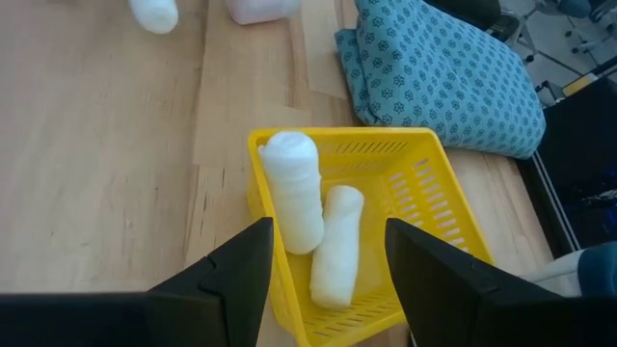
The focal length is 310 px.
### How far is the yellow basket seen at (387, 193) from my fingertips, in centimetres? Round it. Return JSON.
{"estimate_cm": 17}

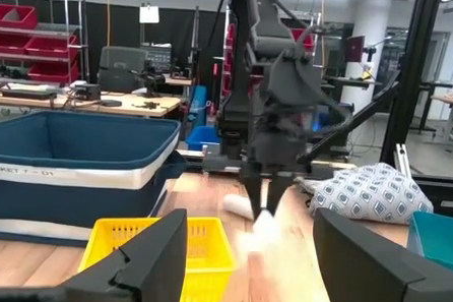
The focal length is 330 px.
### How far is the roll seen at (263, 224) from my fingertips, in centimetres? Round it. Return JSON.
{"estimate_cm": 38}

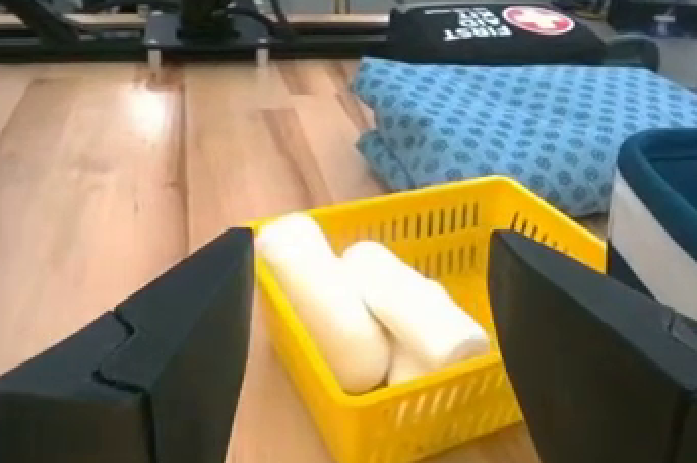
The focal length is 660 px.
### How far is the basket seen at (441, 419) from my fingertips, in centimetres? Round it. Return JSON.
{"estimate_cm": 16}

